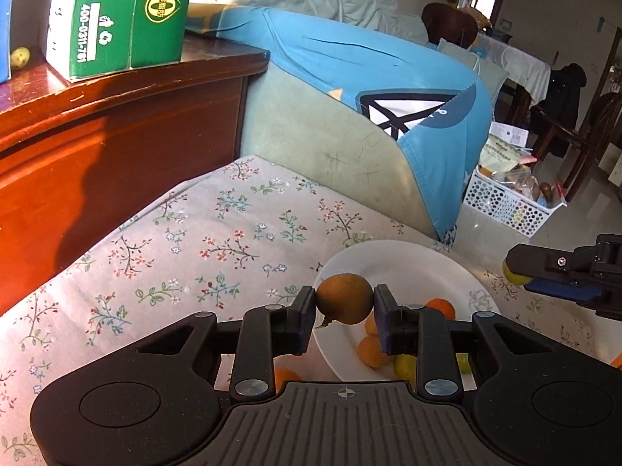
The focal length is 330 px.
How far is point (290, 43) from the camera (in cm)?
37.2
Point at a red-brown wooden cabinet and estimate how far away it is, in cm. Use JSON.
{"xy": [108, 141], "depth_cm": 24.1}
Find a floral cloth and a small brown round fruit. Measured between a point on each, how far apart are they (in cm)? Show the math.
Floral cloth: pixel (208, 244), depth ≈ 31.3 cm
Small brown round fruit: pixel (344, 299), depth ≈ 14.3 cm
Gap across the image ≈ 14.3 cm
Depth gap = 31.3 − 14.3 = 17.0 cm
Straight-line distance = √(gap across the image² + depth gap²) = √(14.3² + 17.0²) = 22.2 cm
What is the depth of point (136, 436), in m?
0.038
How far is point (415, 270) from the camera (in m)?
0.353
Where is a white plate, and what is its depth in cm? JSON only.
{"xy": [407, 262], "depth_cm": 35.6}
